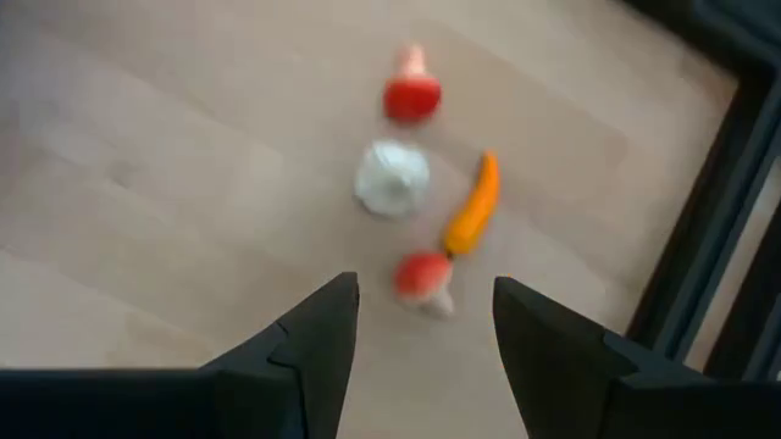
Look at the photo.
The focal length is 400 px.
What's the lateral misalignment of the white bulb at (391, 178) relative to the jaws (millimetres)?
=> It's 12 millimetres left.
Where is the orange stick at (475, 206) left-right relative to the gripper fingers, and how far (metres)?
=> Close to 0.029 metres right.
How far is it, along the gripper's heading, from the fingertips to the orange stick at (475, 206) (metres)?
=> 0.088 metres or so.
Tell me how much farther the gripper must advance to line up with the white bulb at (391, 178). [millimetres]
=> The white bulb at (391, 178) is 79 millimetres ahead.
